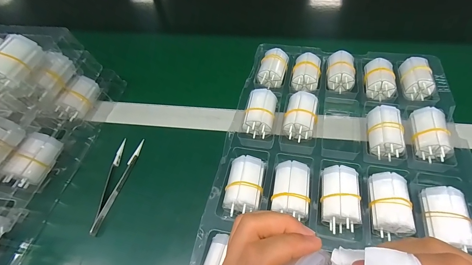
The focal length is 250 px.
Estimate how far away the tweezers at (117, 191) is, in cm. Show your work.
Edge pixels: (143, 138), (91, 235)
Physical span across the view ≈ 13.5 cm
Apparent span = sqrt((143 - 91)^2 + (235 - 138)^2) = 110 px
Depth = focal length * physical span / apparent span = 250 * 13.5 / 110 = 30.7 cm
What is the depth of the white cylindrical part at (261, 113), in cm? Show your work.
Edge pixels: (265, 88), (254, 138)
Physical span across the view ≈ 6.8 cm
Apparent span = sqrt((265 - 254)^2 + (138 - 88)^2) = 51 px
Depth = focal length * physical span / apparent span = 250 * 6.8 / 51 = 33.3 cm
